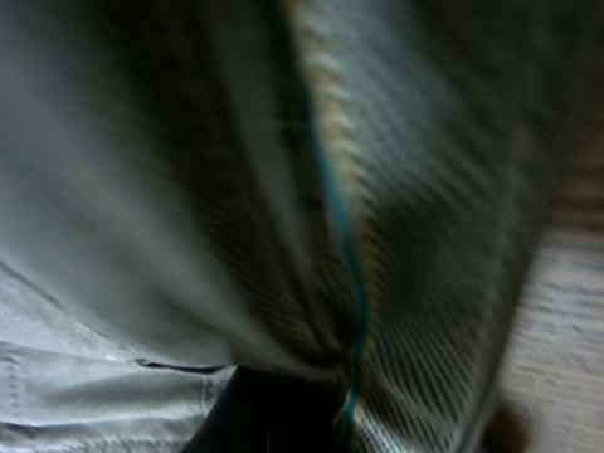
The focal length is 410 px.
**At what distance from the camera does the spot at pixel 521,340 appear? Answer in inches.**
3.0 inches

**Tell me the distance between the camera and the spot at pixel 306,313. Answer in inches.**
3.4 inches

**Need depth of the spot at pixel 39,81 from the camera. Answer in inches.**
2.9 inches

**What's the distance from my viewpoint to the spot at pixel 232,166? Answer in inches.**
2.9 inches

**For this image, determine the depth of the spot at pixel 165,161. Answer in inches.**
3.0 inches

